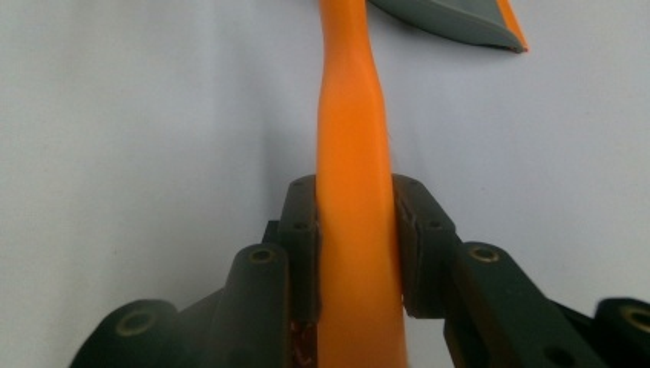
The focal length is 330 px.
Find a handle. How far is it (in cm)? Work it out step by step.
Location: (353, 230)
Opposite edges: (316, 184), (391, 183)
Apparent span = sqrt((391 - 316)^2 + (184 - 183)^2) = 75 px
Physical span ≈ 2.0 cm
Depth = focal length * physical span / apparent span = 330 * 2.0 / 75 = 8.8 cm
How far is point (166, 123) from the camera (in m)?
0.169
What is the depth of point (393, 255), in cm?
8.2
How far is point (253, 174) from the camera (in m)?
0.163
